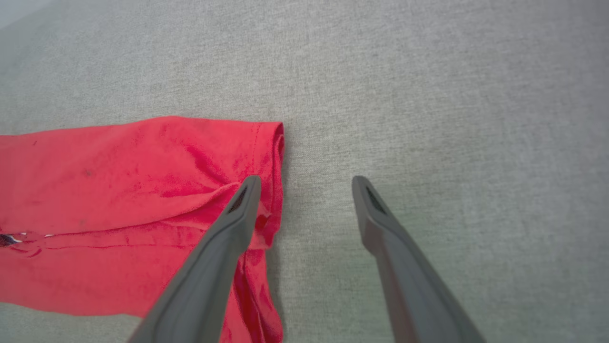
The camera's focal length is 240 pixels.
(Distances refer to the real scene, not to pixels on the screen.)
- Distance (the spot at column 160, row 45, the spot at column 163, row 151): 0.116 meters
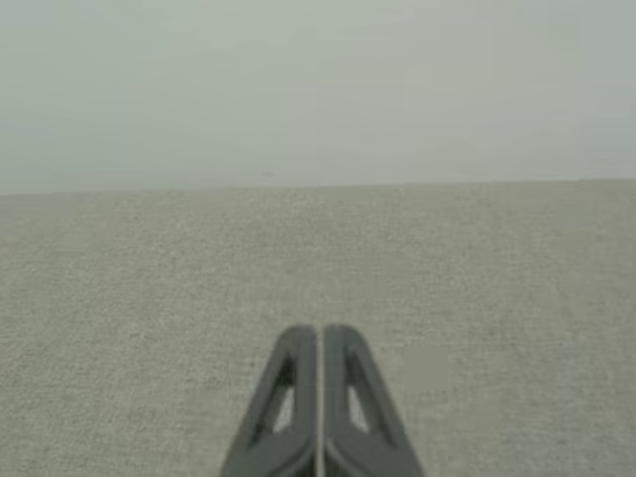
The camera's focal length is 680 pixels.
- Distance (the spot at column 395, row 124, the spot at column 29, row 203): 0.332 meters
